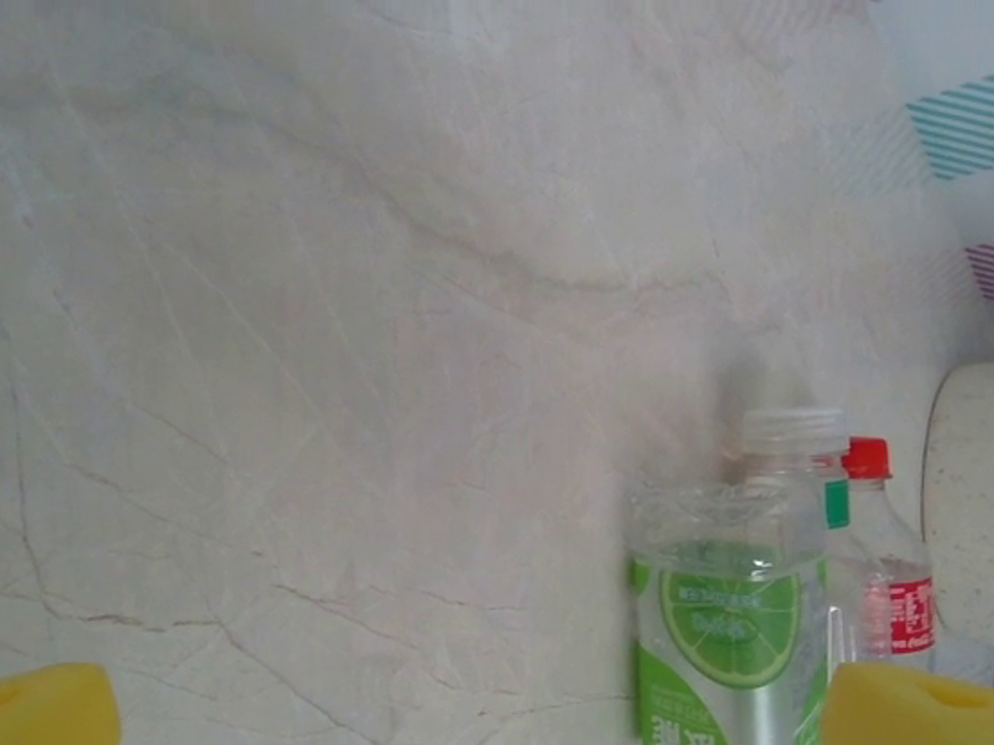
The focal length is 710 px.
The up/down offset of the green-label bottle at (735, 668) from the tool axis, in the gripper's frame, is 9 centimetres down.
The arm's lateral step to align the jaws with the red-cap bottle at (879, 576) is 18 centimetres to the right.
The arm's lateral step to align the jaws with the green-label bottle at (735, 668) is 9 centimetres to the right.
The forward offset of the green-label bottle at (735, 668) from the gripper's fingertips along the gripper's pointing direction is 10 centimetres.
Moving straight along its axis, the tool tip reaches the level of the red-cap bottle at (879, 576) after 18 centimetres.
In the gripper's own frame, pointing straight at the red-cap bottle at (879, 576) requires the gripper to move down.
